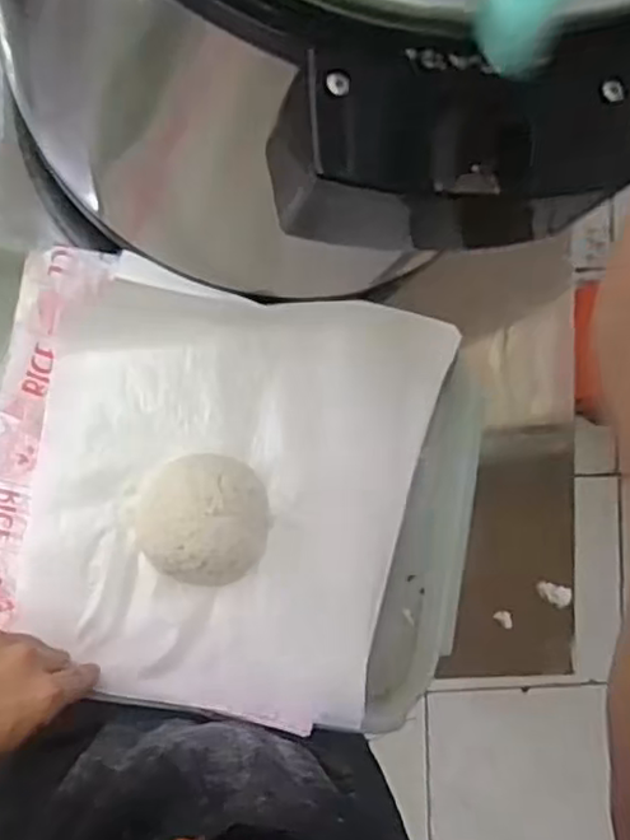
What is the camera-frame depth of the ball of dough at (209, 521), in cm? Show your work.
Opposite edges: (131, 521), (270, 521)
True size across the line of sight ≈ 9.6 cm
Size in the image = 270 − 131 = 139 px
Focal length ≈ 790 px
Distance from the camera = focal length × true size / size in the image = 790 × 9.6 / 139 = 54.6 cm
